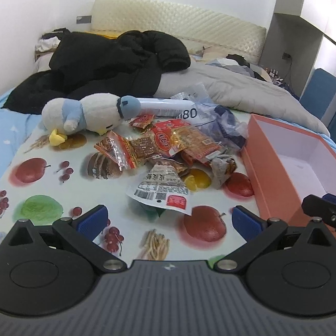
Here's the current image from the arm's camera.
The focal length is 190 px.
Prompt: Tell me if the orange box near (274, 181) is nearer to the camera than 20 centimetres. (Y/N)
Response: N

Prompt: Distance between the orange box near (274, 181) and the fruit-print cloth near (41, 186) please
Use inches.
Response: 18.9 inches

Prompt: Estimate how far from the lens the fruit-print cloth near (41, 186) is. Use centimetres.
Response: 34.1 centimetres

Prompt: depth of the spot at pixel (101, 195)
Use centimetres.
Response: 36.0 centimetres

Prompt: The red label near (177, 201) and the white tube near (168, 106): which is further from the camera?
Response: the white tube

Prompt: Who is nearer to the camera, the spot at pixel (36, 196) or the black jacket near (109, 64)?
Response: the spot at pixel (36, 196)

